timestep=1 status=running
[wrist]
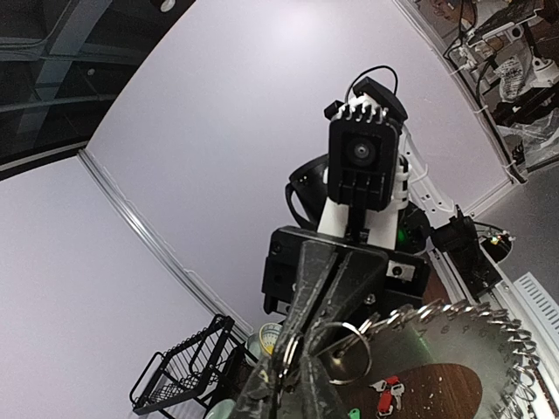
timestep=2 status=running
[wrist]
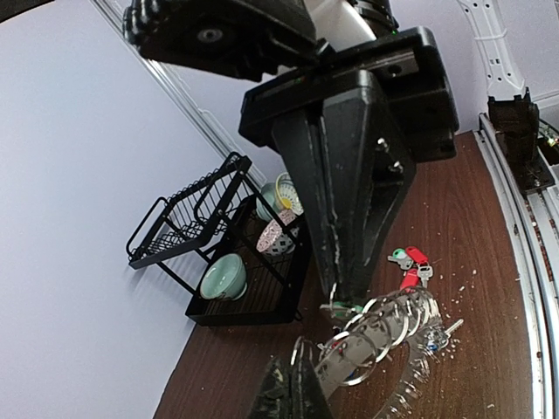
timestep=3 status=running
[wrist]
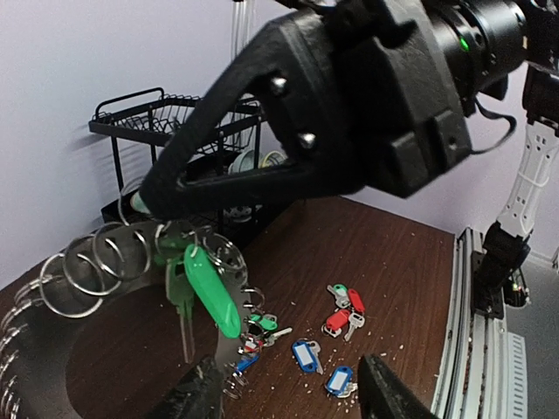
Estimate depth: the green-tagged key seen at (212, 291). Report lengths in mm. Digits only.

117

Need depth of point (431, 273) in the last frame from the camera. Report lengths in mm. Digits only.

524

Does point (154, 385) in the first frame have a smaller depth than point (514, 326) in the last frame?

no

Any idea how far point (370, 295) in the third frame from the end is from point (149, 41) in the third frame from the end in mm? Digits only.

3451

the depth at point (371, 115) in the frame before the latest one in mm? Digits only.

99

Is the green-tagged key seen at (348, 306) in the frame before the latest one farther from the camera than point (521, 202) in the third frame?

no

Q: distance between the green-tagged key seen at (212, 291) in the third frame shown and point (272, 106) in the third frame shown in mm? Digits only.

76

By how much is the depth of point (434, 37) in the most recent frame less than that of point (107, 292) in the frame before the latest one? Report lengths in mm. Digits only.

484

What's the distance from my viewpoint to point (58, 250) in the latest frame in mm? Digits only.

481

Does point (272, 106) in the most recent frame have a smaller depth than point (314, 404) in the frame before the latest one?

no

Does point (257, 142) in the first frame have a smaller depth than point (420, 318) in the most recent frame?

no

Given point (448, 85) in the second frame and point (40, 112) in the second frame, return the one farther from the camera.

point (40, 112) in the second frame

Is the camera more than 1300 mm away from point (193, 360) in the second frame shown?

no

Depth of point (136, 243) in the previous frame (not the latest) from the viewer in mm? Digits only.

603

